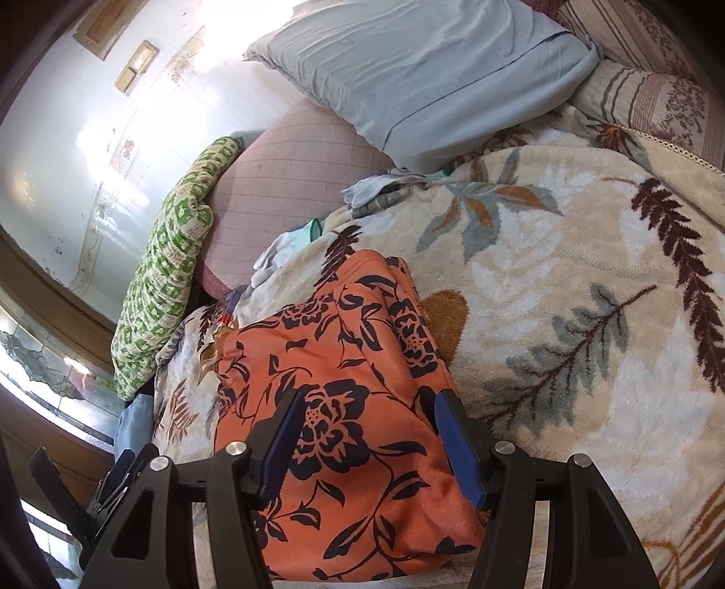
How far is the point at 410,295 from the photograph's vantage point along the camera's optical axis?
230 millimetres

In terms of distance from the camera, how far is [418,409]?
150 millimetres

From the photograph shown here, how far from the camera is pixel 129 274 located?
33.72 inches

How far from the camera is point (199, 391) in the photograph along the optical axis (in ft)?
1.455

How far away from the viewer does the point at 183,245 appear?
1.424 ft

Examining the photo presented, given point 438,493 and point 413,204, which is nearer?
point 438,493

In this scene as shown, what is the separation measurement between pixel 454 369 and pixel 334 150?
14.66 inches

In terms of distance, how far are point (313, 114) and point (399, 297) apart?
0.380 m

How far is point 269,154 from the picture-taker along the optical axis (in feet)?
1.348

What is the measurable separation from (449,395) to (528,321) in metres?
0.111

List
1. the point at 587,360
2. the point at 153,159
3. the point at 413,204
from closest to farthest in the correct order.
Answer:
the point at 587,360, the point at 413,204, the point at 153,159

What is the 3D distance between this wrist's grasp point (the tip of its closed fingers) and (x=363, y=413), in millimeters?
29

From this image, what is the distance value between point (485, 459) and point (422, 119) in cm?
29.4

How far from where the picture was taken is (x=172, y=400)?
487 mm

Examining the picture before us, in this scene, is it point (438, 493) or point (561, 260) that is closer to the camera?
point (438, 493)

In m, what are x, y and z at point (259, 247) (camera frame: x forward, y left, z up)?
(0.485, 0.203, 0.136)

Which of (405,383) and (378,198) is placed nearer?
(405,383)

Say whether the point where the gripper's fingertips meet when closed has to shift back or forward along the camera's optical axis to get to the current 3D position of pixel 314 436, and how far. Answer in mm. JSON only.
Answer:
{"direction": "forward", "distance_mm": 31}

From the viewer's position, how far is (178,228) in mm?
407

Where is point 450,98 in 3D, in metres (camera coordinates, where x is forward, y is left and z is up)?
(0.214, -0.086, 0.231)

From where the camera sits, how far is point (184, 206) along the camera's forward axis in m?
0.390

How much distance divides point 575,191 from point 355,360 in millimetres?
257

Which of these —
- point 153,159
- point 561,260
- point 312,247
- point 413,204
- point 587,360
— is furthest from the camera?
point 153,159

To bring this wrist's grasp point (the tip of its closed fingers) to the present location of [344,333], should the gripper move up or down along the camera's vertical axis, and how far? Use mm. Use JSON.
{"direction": "up", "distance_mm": 26}

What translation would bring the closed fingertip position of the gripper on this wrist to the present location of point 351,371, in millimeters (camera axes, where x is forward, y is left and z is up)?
(52, 12, 2)

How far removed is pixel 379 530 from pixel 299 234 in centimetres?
42.8

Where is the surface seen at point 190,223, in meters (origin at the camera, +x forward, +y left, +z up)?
(0.407, 0.320, 0.173)
